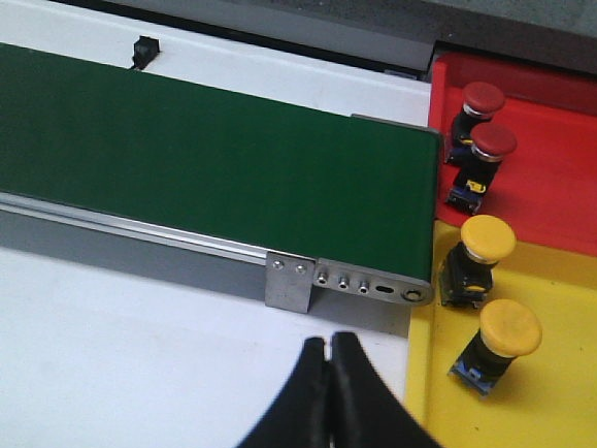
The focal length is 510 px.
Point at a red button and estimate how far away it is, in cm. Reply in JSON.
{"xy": [485, 97], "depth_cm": 44.6}
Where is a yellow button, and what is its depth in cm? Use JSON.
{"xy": [511, 330], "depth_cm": 30.9}
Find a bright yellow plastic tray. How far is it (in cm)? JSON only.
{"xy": [567, 423], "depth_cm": 35.3}
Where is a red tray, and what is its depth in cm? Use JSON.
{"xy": [575, 190], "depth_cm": 49.5}
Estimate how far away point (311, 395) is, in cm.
8.6
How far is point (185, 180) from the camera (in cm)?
36.1
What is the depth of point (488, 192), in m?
0.482
